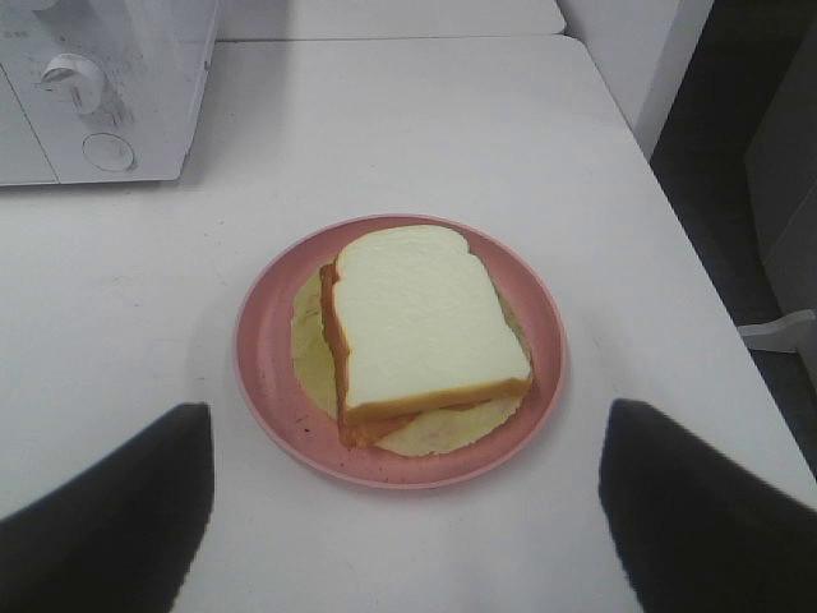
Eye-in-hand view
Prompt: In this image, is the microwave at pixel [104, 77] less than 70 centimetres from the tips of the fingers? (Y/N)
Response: Y

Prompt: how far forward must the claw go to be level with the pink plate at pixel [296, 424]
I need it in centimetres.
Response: 22.5 centimetres

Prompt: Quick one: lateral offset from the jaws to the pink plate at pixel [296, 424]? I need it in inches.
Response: Left 2.4 inches

